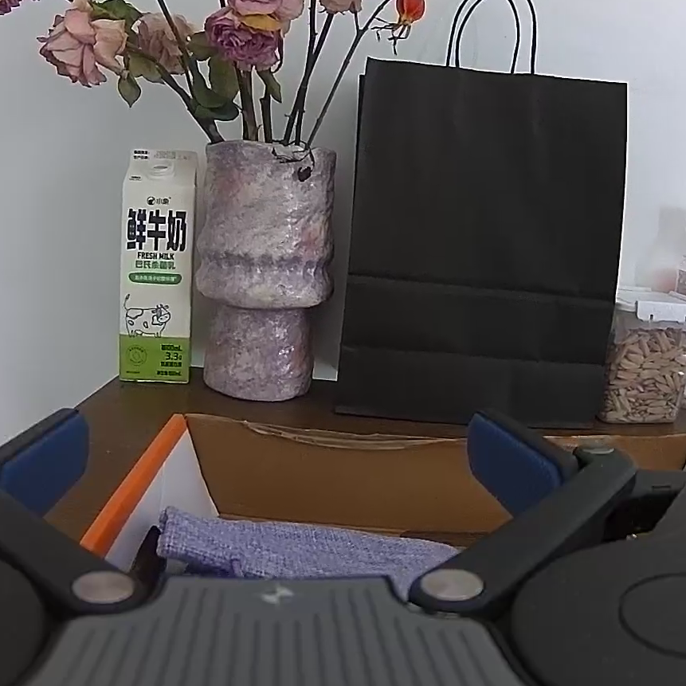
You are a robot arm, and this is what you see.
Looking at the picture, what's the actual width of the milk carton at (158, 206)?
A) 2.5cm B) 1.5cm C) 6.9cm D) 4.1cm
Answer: C)
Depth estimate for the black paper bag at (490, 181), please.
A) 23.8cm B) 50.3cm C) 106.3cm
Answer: B)
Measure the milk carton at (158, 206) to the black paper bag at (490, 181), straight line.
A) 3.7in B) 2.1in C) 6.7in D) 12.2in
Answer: D)
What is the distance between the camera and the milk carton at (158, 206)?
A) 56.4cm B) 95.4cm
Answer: A)
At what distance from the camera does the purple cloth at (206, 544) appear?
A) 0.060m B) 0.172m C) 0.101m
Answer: B)
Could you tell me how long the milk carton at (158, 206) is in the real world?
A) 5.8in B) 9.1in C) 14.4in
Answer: B)
